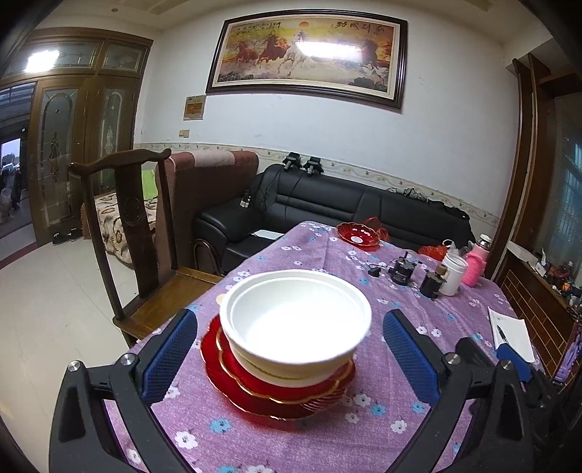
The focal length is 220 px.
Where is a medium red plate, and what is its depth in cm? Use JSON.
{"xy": [358, 235], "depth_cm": 82.3}
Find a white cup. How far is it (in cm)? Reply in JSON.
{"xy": [455, 263], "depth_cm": 50.8}
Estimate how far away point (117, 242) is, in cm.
151.6
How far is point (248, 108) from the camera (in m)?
1.832
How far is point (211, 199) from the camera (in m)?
1.511
